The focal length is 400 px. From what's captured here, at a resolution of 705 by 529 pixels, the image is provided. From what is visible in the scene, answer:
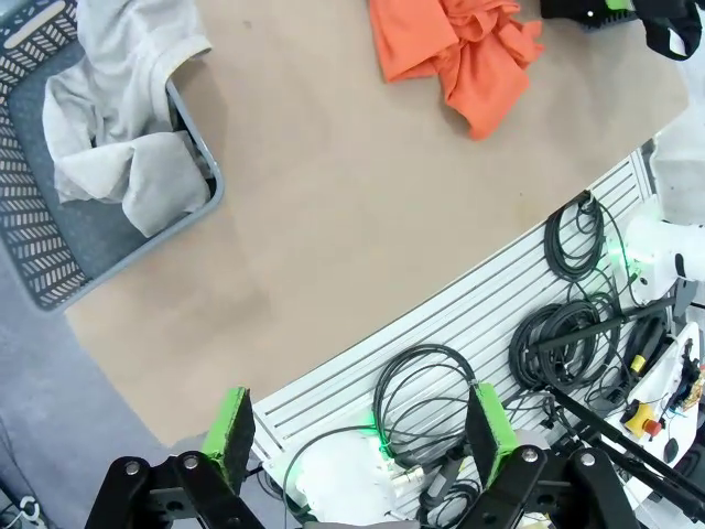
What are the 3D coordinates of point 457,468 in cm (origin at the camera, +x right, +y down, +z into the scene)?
(19.7, 37.2, 65.3)

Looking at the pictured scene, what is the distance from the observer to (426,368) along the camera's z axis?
68.2 cm

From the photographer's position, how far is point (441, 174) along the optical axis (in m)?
0.484

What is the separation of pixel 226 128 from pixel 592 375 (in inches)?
35.21

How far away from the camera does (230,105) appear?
41.4cm

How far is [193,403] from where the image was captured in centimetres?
45.8

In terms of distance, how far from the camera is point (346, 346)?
493 millimetres

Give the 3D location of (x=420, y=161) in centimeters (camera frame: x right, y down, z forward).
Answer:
(8.5, -13.0, 47.5)

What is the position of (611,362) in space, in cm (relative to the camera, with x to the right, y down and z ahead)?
(63.3, 23.1, 80.3)

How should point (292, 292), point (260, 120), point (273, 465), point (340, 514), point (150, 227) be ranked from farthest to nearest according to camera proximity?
point (273, 465)
point (340, 514)
point (292, 292)
point (260, 120)
point (150, 227)

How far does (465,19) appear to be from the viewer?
0.402 m

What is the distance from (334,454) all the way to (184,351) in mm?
330

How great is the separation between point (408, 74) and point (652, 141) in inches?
73.97

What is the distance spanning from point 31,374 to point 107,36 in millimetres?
1494

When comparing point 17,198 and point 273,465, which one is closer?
point 17,198

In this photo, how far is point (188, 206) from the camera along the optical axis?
38.9 centimetres

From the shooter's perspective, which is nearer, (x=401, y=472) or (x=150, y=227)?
(x=150, y=227)

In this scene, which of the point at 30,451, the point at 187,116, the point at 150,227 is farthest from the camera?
the point at 30,451

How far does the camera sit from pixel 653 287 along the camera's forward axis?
2.317 ft

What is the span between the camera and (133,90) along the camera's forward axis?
11.55 inches

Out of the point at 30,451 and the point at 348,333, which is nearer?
the point at 348,333

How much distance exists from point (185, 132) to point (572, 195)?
535 millimetres

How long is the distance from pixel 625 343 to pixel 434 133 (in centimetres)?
75.6
